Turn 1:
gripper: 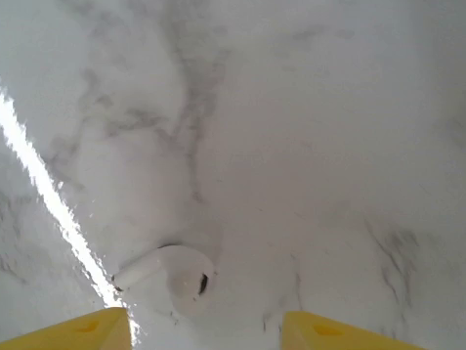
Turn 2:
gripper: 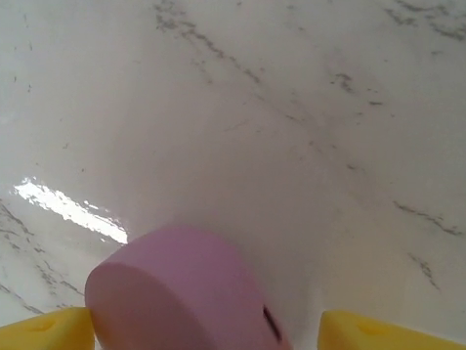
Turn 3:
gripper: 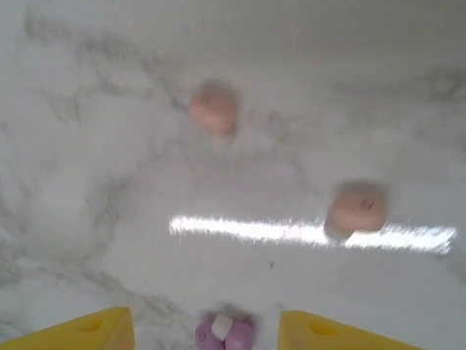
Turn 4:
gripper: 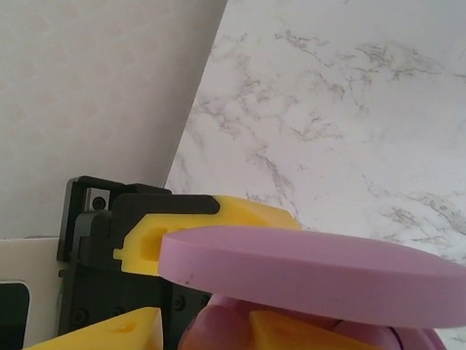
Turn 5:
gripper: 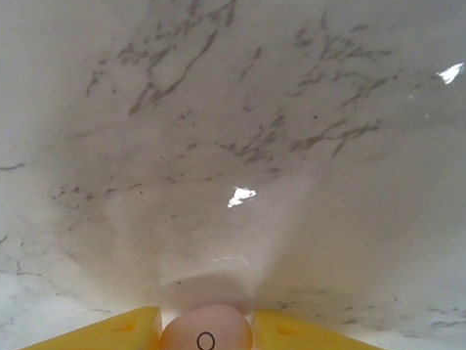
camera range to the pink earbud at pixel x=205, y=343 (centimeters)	8.6
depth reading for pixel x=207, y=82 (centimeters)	6.1
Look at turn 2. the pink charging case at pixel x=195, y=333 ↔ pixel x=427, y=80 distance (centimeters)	7.3
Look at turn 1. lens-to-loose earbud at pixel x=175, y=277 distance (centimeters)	12.8
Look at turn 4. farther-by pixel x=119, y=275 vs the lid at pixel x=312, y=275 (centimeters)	8.4
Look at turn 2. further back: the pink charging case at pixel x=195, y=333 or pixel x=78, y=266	pixel x=78, y=266
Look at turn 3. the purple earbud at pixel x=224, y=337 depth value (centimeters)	20.7
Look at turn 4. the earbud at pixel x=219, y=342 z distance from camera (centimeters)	8.3
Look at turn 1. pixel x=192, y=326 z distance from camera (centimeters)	13.3
